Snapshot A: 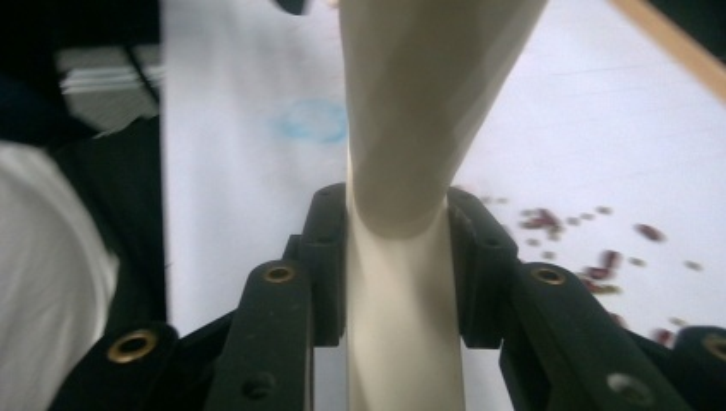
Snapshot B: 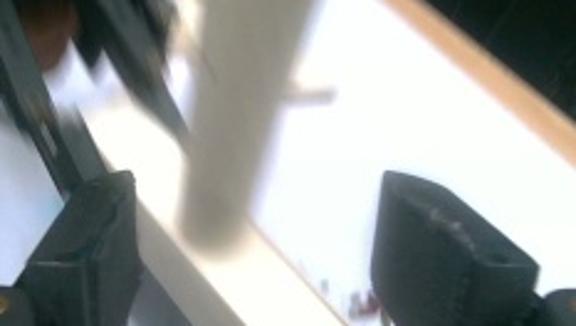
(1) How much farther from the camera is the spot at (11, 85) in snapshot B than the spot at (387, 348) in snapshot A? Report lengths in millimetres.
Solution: 75 millimetres
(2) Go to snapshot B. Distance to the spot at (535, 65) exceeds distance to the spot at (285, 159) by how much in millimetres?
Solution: 1416 millimetres
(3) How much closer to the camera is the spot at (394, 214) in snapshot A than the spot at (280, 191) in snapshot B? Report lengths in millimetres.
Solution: 258 millimetres
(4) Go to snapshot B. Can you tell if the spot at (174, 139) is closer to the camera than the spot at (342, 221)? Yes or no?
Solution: yes
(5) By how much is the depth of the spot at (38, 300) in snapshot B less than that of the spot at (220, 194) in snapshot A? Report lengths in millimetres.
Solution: 173 millimetres
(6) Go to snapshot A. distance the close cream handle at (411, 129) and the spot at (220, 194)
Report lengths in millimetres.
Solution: 197 millimetres
